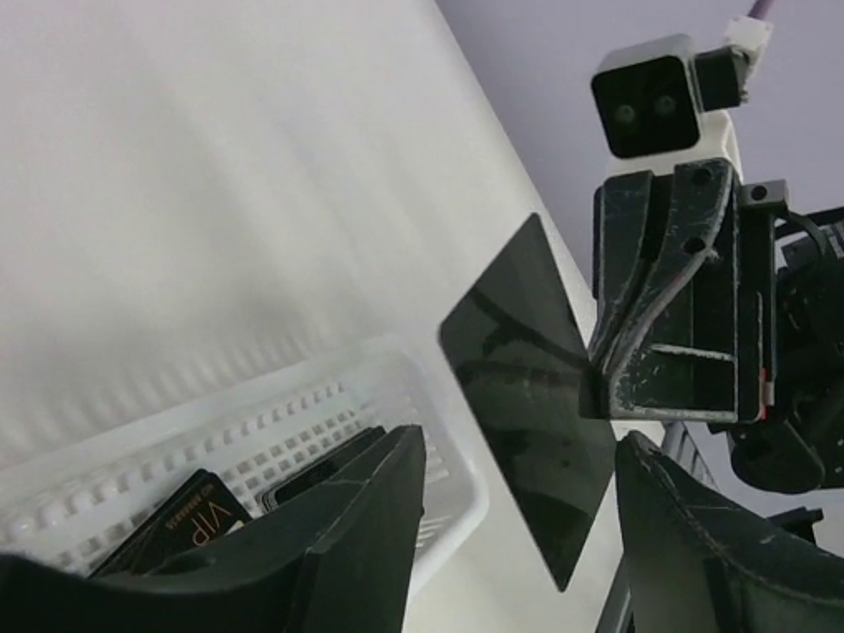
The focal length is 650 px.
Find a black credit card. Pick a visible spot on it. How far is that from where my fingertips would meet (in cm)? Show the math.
Where the fingertips would meet: pixel (515, 445), depth ≈ 14.9 cm
Black credit card: pixel (201, 511), depth ≈ 24.4 cm
Ahead = object depth - fingertip depth = 24.4 - 14.9 = 9.5 cm
Right of the fingertips ≈ -11.9 cm
Down from the fingertips ≈ 3.7 cm
Total distance = sqrt(ahead^2 + right^2 + down^2) = sqrt(9.5^2 + (-11.9)^2 + 3.7^2) = 15.7 cm
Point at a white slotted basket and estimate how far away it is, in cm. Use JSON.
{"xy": [62, 509], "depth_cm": 21.0}
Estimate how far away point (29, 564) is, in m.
0.035
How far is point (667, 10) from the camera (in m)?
0.648
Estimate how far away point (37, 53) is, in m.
0.270
